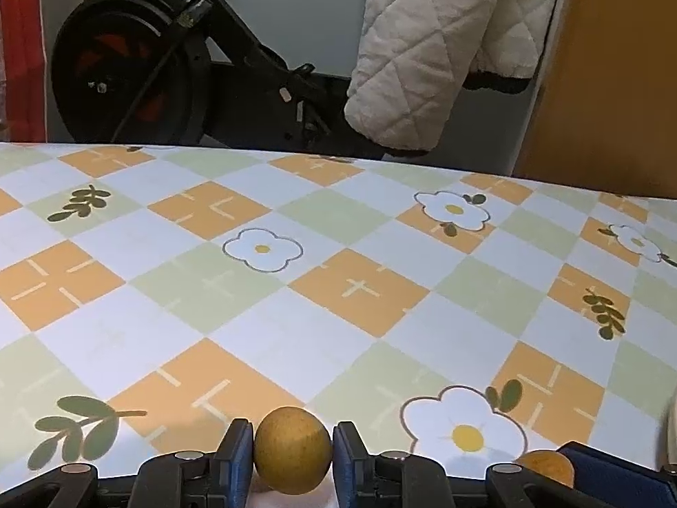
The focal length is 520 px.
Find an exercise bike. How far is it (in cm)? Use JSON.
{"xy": [164, 58], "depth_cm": 97.8}
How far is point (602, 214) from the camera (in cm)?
40.2
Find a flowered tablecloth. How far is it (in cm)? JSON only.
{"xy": [231, 287], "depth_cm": 25.4}
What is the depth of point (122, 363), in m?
0.206
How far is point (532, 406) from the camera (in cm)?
21.6
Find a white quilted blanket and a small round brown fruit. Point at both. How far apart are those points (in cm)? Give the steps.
White quilted blanket: at (454, 4), depth ~ 60.4 cm
Small round brown fruit: at (292, 449), depth ~ 14.2 cm
Gap in the image plane ~ 52.3 cm
Depth gap = 60.4 - 14.2 = 46.2 cm
Distance = sqrt(gap in the image plane**2 + depth gap**2) = sqrt(52.3**2 + 46.2**2) = 69.8 cm
